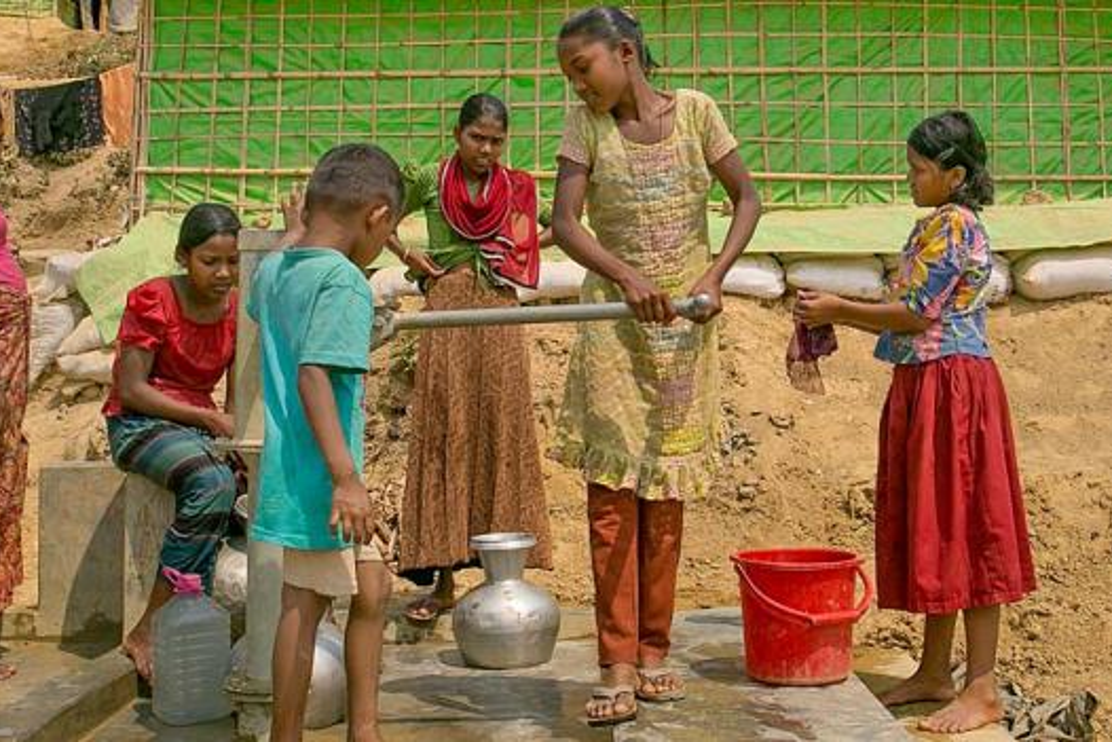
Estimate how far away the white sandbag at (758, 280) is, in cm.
836.7
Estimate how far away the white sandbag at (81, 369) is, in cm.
853.1
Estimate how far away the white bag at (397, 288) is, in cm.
792.6
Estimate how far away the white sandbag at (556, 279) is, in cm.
800.8
